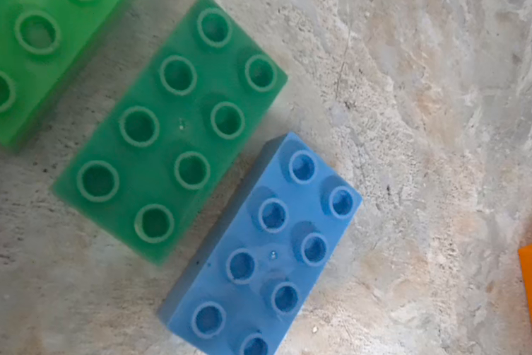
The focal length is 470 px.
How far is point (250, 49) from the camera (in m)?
0.13
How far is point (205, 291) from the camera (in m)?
0.12
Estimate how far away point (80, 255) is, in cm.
12.8
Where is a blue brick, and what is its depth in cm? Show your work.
Location: (244, 286)
Opposite edges: (204, 351), (324, 163)
Size in the image = sqrt((324 - 204)^2 + (351 - 163)^2) = 223 px
True size: about 6.0 cm
Depth = focal length * true size / size in the image = 470 * 6.0 / 223 = 12.6 cm
